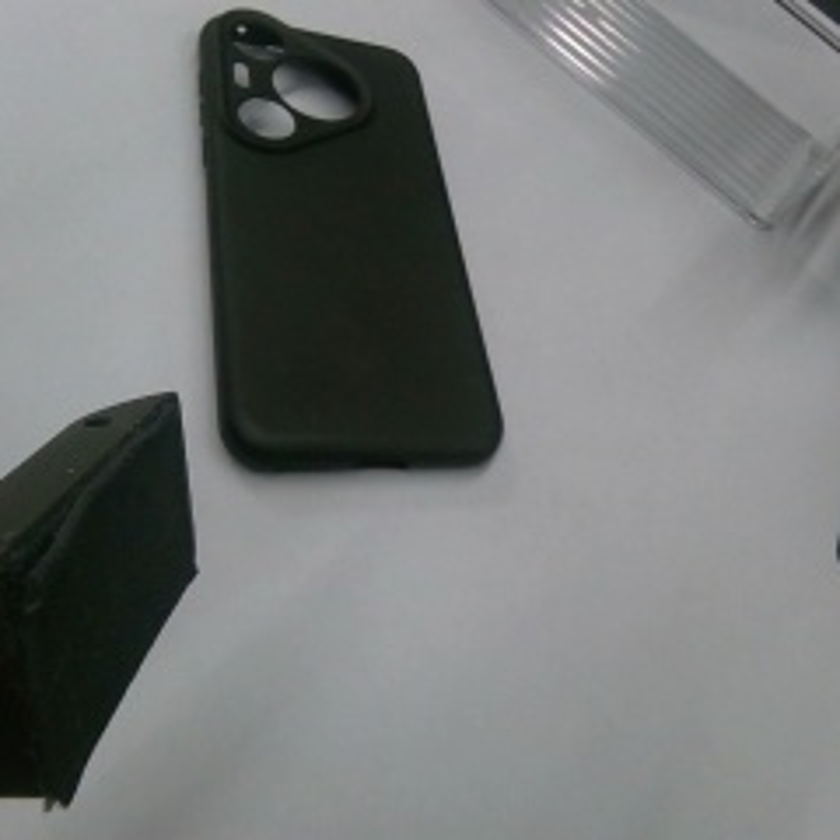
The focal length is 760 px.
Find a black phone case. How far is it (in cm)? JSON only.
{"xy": [351, 362], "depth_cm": 20.7}
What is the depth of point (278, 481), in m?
0.193
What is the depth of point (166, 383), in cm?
19.5
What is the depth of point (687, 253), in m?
0.297
